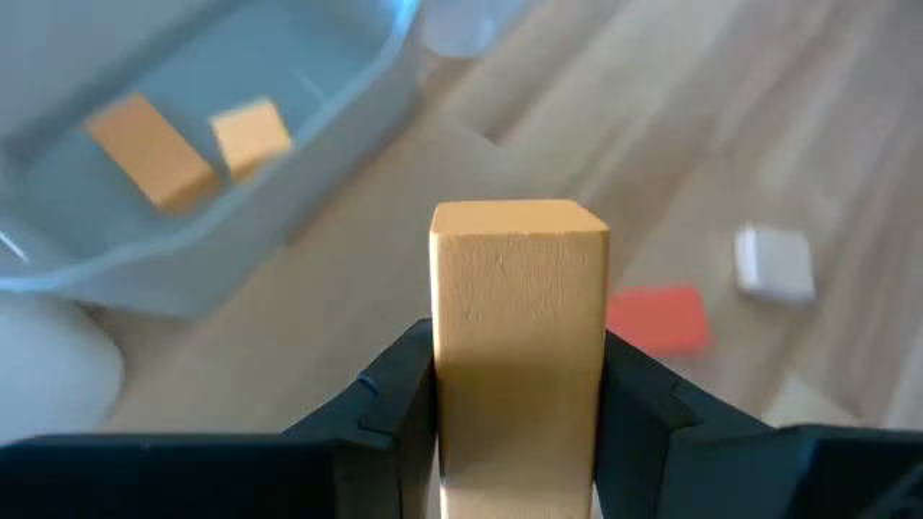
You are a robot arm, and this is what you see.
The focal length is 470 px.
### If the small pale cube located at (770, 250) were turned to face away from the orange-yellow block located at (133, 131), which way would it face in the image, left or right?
right

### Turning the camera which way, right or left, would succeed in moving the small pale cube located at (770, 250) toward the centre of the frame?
right

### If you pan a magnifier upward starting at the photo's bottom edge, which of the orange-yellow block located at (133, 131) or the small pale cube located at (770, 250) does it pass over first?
the small pale cube

